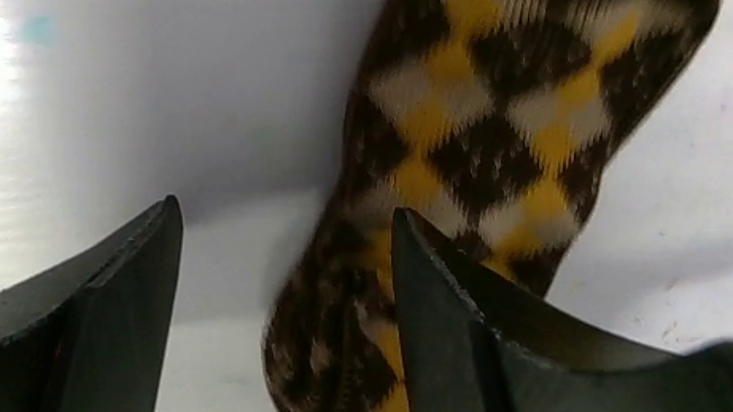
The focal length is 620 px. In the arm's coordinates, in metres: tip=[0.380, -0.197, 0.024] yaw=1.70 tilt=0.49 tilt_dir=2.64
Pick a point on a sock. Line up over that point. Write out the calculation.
Sock: at (552, 5)
Spot straight below the gripper: (272, 187)
Offset right in the image ≈ 0.060 m
Offset up in the image ≈ 0.049 m
Image right, in the arm's axes = (cos(yaw), sin(yaw)) = (cos(1.70), sin(1.70)) = (-0.129, 0.992)
Image up, in the arm's axes = (-sin(yaw), cos(yaw)) = (-0.992, -0.129)
Move = offset right × image right + offset up × image up = 0.060 × (-0.129, 0.992) + 0.049 × (-0.992, -0.129) = (-0.056, 0.053) m
New position = tip + move = (0.380, -0.197) + (-0.056, 0.053) = (0.324, -0.144) m
Length of the move = √((-0.056)² + 0.053²) = 0.077 m
Already lined up (within 0.02 m)? 0.077 ≥ 0.02, so no
